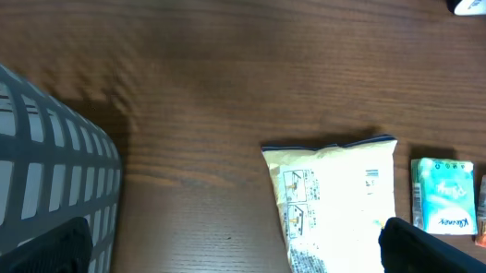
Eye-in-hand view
<question>Is the teal packet over to the right of my hand? Write 1 for yes and 0 for no.</question>
<answer>1</answer>
<question>Assess: does a 10 cm forward motion of the gripper leave the fingertips short of the teal packet? Write 1 for yes and 0 for no.</question>
<answer>1</answer>
